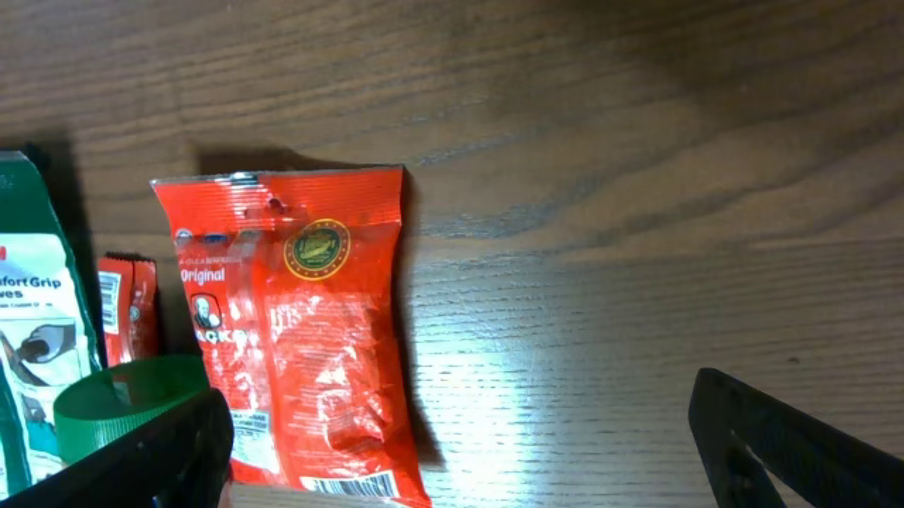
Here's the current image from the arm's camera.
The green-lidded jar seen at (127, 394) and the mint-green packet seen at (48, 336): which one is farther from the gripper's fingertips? mint-green packet
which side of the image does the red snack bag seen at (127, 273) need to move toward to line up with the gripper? right
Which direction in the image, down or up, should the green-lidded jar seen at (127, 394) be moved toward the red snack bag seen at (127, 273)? up
